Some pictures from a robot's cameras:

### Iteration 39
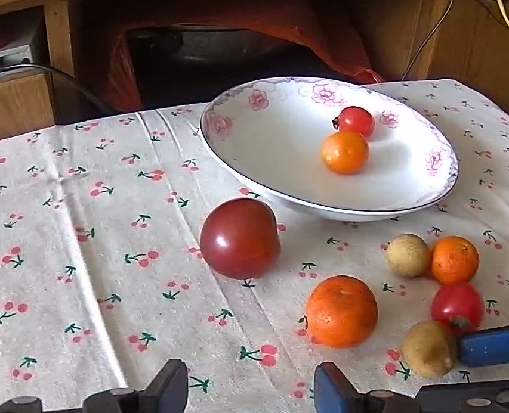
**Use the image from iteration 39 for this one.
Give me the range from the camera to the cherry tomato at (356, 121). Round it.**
about 0.34m


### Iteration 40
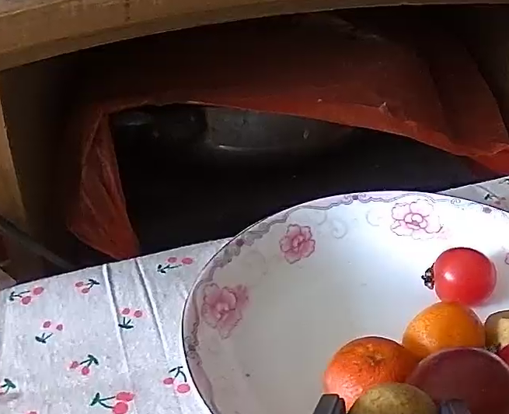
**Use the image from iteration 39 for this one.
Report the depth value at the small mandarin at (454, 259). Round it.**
about 0.23m

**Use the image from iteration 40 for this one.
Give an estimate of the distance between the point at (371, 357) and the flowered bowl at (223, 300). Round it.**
about 0.07m

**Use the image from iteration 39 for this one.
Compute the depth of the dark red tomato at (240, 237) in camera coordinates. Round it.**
about 0.22m

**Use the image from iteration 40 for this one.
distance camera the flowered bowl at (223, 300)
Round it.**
about 0.24m

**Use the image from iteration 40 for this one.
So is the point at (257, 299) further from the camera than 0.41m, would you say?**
nope

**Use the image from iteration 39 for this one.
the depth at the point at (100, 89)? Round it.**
about 0.40m

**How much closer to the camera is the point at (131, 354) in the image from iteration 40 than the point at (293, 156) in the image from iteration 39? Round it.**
0.08m

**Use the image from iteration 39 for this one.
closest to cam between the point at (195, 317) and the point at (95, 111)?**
the point at (195, 317)

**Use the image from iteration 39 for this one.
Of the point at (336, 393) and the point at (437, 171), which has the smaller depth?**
the point at (336, 393)

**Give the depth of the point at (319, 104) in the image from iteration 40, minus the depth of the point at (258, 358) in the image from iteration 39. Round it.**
0.16m

